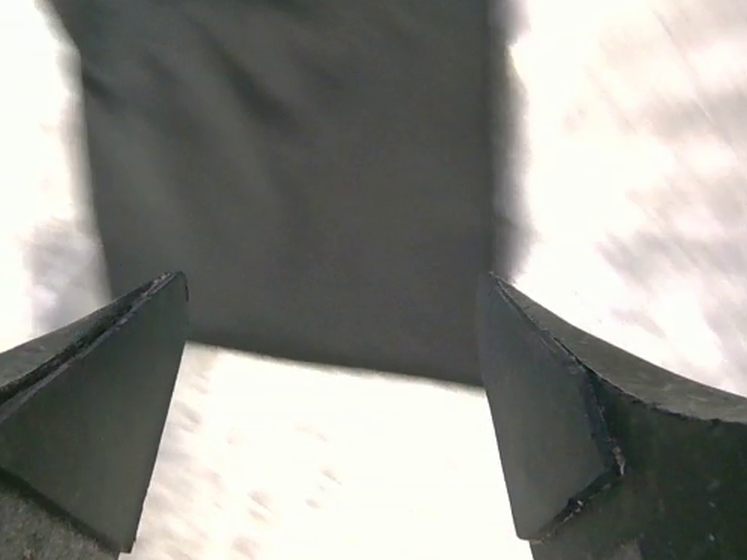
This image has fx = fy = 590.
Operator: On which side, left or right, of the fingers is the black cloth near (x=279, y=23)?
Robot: Left.
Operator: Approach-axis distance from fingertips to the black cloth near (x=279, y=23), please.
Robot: 15.3 cm.
